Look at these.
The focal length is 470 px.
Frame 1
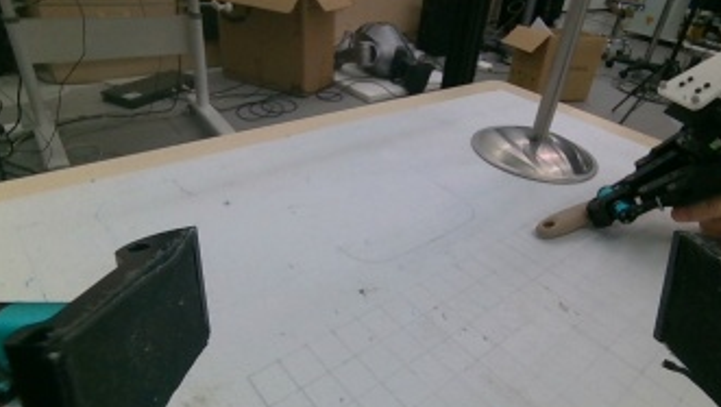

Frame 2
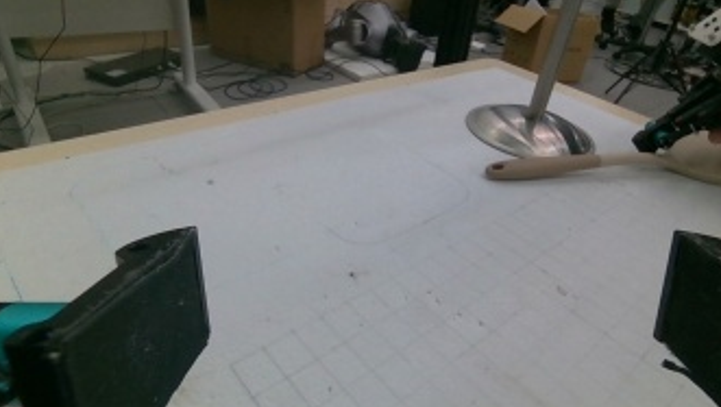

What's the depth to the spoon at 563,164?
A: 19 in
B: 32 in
A: 19 in
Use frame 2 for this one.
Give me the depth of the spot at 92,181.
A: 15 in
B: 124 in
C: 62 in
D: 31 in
A: 15 in
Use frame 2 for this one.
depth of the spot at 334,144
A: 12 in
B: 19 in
B: 19 in
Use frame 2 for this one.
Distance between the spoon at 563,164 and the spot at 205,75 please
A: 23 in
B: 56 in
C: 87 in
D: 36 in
C: 87 in
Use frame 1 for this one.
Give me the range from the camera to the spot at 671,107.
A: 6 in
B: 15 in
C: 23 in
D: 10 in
B: 15 in
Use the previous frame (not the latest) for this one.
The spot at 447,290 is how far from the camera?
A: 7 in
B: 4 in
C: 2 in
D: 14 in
D: 14 in
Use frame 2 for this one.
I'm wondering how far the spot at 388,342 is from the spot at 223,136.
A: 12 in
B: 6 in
A: 12 in
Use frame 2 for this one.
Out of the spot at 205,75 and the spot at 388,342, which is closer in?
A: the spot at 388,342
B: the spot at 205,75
A: the spot at 388,342
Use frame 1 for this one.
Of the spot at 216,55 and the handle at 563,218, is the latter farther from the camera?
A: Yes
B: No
B: No
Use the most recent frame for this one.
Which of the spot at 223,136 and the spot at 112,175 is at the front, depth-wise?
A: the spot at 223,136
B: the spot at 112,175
B: the spot at 112,175
